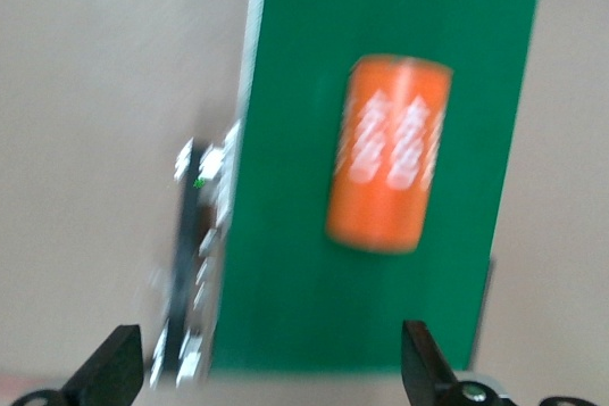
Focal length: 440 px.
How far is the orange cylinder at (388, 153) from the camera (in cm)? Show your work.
True size ≈ 4.8 cm
Endpoints: (339, 144), (434, 162)
Size in the image = sqrt((434 - 339)^2 + (162 - 144)^2) = 97 px
Depth = focal length * true size / size in the image = 440 * 4.8 / 97 = 21.8 cm
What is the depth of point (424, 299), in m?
0.245
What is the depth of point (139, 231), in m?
0.278
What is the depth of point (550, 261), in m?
0.343
